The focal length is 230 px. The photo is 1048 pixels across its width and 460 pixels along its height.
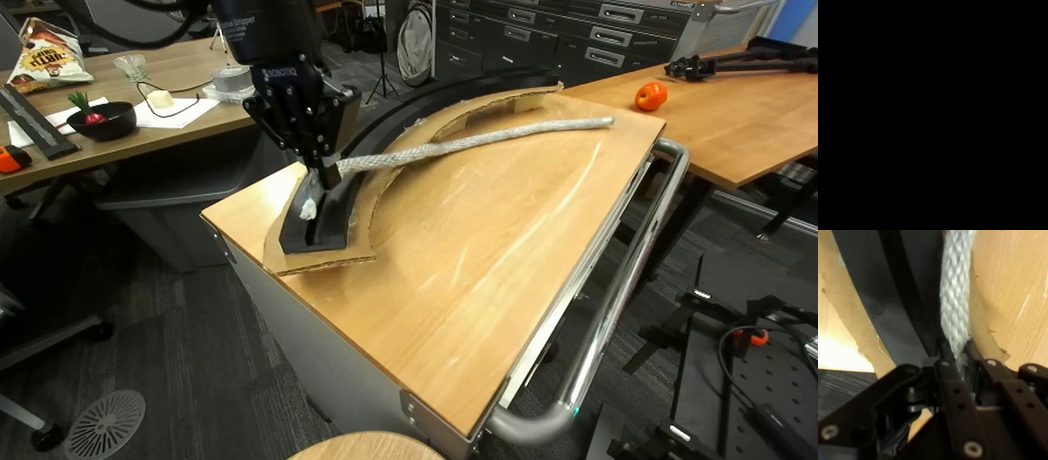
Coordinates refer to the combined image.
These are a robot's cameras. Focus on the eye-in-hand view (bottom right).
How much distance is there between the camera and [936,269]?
15.6 centimetres

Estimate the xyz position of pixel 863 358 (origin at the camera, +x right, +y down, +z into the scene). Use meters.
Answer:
(-0.077, 0.015, 0.253)

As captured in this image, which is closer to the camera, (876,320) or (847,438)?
(847,438)

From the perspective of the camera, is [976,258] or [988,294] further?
[988,294]

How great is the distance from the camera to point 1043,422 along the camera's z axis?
0.259 feet

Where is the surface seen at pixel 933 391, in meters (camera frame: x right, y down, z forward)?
(0.000, 0.021, 0.105)

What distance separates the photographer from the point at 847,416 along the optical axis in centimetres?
8.6

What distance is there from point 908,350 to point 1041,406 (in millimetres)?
106

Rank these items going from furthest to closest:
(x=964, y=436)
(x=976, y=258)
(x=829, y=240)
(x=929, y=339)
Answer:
(x=976, y=258) > (x=929, y=339) > (x=829, y=240) > (x=964, y=436)

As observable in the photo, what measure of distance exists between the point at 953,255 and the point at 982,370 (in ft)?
0.231

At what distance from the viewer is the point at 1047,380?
116 mm

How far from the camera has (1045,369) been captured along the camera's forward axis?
0.125m

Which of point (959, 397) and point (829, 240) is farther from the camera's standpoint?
point (829, 240)

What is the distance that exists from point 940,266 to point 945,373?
0.250 ft

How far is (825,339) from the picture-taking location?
233 mm

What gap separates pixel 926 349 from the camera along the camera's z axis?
180 millimetres

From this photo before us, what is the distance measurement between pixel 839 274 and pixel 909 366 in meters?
0.088

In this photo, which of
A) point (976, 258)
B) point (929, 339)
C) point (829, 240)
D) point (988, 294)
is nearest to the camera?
point (829, 240)

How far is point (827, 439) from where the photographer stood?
0.075m

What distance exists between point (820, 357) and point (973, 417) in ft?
0.677

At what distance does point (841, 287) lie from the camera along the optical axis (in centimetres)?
16.4

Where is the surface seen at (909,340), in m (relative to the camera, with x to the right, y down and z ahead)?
(-0.018, -0.003, 0.173)

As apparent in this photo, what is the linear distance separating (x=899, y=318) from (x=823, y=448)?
0.346 feet
